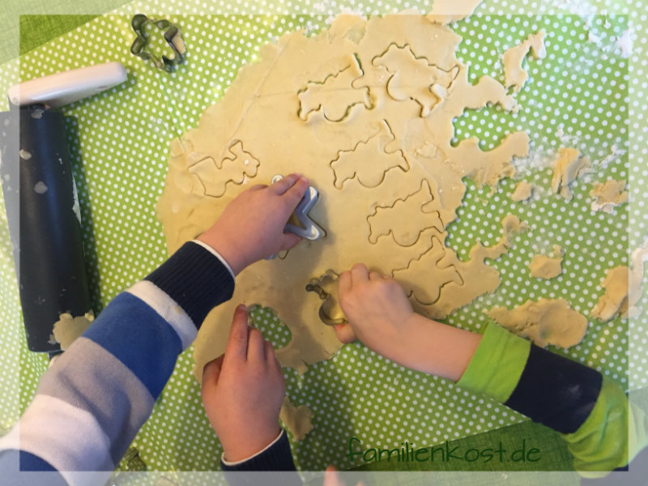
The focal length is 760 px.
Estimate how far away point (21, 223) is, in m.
0.741
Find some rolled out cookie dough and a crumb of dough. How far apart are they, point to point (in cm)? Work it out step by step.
Rolled out cookie dough: pixel (341, 173), depth ~ 71.5 cm
Crumb of dough: pixel (543, 321), depth ~ 71.4 cm
Gap in the image plane ~ 23.6 cm
Depth gap = 71.5 - 71.4 = 0.1 cm
Distance = sqrt(gap in the image plane**2 + depth gap**2) = sqrt(23.6**2 + 0.1**2) = 23.6 cm
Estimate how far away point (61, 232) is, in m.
0.743
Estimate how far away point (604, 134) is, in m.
0.696
